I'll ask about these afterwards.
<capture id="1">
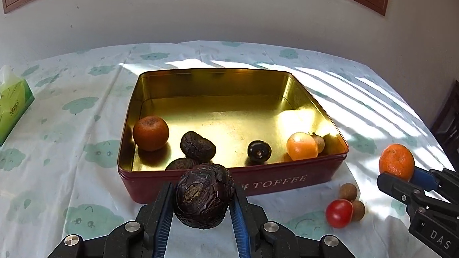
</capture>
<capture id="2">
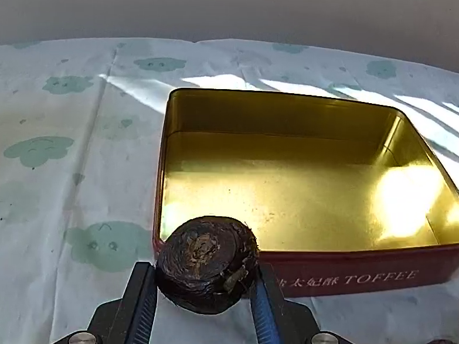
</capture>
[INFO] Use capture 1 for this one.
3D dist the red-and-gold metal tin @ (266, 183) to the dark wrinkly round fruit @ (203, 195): 10.5 centimeters
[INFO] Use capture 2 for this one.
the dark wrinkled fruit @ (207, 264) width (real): 3.4 centimeters
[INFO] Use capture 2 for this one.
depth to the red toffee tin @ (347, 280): 21.4 centimeters
